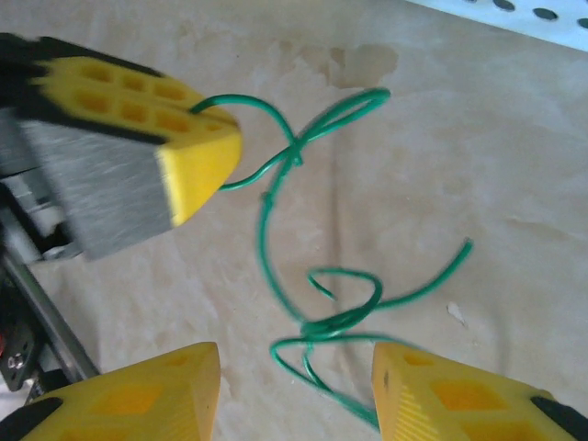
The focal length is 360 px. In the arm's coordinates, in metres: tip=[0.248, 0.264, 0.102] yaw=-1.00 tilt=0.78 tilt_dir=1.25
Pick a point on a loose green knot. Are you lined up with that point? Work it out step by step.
Loose green knot: at (341, 318)
Where the gripper would land if lowered vertically: (396, 319)
Gap right in the image: about -0.028 m
Gap up in the image: about -0.001 m
Image right, in the arm's axes = (cos(yaw), sin(yaw)) = (cos(-1.00), sin(-1.00)) = (0.540, -0.841)
Image up, in the arm's axes = (-sin(yaw), cos(yaw)) = (0.841, 0.540)
Move = gap right * image right + gap up * image up = -0.028 * (0.540, -0.841) + (-0.001) * (0.841, 0.540) = (-0.016, 0.023) m
Goal = tip + move = (0.248, 0.264) + (-0.016, 0.023) = (0.232, 0.287) m
Distance to move = sqrt((-0.016)^2 + 0.023^2) = 0.028 m
Lined up (within 0.02 m)? 0.028 >= 0.02, so no
